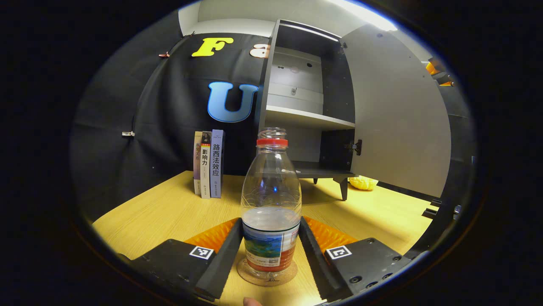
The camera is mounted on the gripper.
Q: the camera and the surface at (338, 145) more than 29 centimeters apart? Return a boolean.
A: true
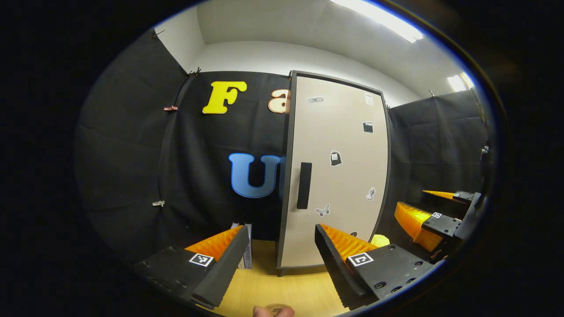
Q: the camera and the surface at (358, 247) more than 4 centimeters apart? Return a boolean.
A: true
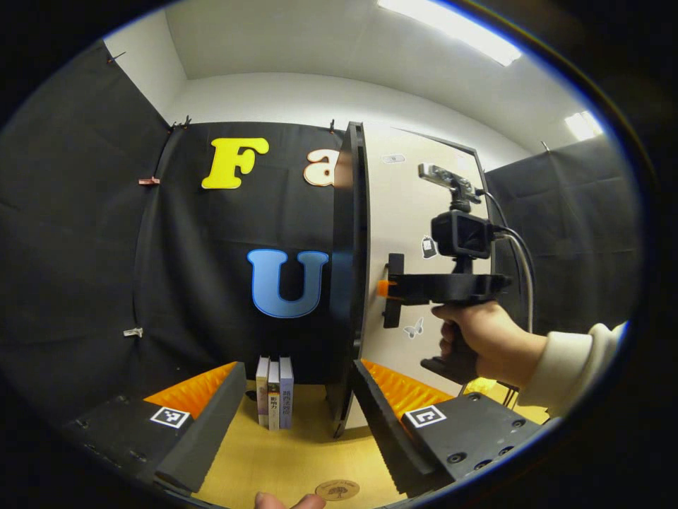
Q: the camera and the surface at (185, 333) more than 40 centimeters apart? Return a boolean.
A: true
